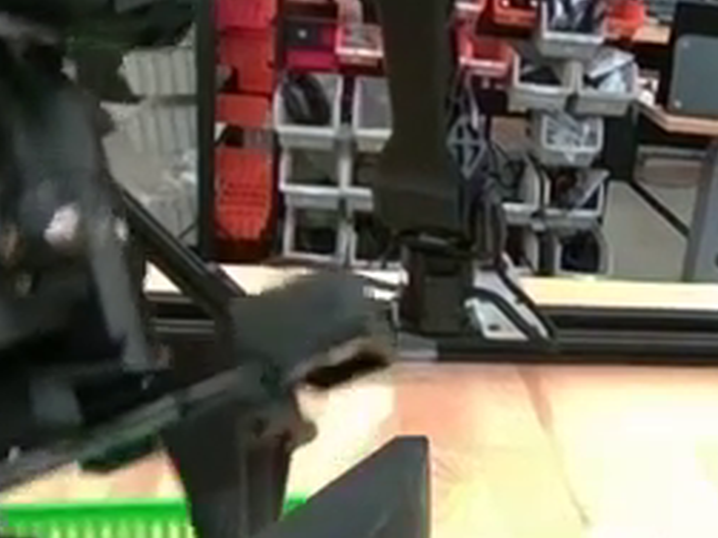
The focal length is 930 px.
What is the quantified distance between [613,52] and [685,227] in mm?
1389

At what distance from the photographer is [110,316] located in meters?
0.246

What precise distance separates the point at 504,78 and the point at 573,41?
0.185m

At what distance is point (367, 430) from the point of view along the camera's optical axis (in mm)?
586

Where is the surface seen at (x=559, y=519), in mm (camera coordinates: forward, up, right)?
(501, -140, 112)

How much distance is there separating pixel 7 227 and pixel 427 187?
0.436 m

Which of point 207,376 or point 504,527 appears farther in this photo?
point 504,527

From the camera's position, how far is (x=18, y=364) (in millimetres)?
245

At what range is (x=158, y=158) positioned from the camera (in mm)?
2918

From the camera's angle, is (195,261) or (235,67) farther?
(235,67)

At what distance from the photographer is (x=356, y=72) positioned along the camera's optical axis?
7.538ft

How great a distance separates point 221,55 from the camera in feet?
8.815

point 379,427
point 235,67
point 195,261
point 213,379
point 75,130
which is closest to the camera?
point 213,379

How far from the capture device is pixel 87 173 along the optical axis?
10.22 inches

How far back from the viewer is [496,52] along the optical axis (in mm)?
2214

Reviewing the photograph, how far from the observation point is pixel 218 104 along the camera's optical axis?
2734mm

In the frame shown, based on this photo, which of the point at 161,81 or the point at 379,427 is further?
the point at 161,81

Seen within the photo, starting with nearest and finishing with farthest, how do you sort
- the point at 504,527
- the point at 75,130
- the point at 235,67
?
the point at 75,130 → the point at 504,527 → the point at 235,67

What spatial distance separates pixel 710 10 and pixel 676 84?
0.605 feet

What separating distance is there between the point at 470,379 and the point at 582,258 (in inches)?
73.73

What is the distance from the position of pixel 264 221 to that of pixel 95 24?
2.457m

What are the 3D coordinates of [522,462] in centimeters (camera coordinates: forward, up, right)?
(55.8, -11.9, 10.1)

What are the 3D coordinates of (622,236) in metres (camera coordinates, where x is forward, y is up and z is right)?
(3.350, 0.123, 0.981)
